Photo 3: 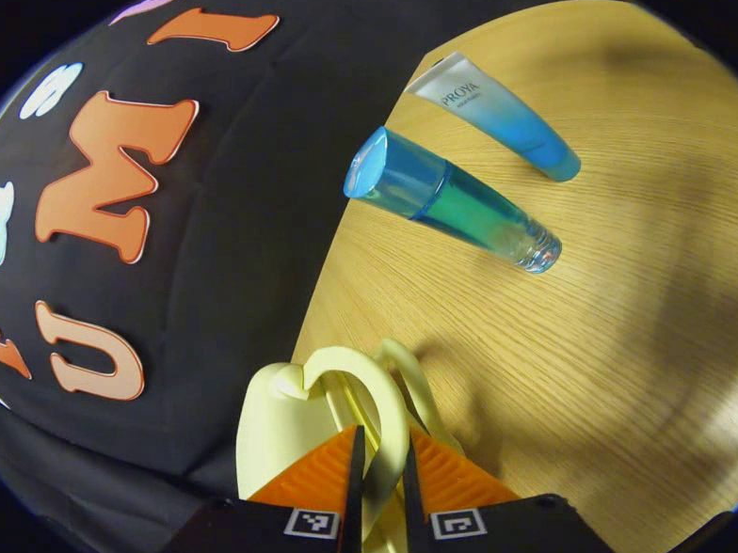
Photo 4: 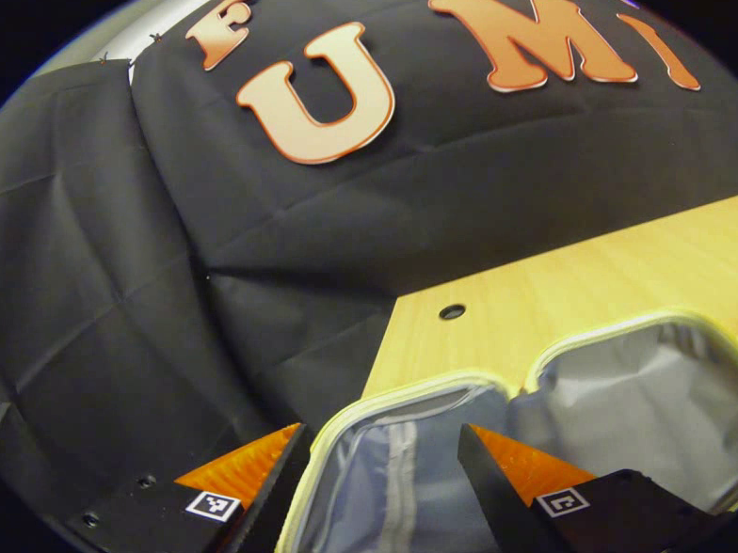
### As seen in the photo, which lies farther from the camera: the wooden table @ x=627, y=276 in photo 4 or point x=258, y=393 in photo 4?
Point x=258, y=393 in photo 4.

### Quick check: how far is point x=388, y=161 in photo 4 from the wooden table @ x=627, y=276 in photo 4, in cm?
54.3 centimeters.

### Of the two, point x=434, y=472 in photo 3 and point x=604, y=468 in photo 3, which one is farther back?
Point x=604, y=468 in photo 3.

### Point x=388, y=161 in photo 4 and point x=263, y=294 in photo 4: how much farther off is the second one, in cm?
19.6 centimeters.

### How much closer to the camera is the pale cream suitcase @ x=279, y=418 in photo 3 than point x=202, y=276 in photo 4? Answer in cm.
55.7 centimeters.

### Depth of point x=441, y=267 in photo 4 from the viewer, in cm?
69.0 centimeters.

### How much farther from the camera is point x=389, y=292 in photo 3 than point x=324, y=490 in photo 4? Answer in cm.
20.5 centimeters.

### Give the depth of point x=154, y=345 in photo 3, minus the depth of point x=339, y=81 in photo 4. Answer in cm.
10.9 centimeters.

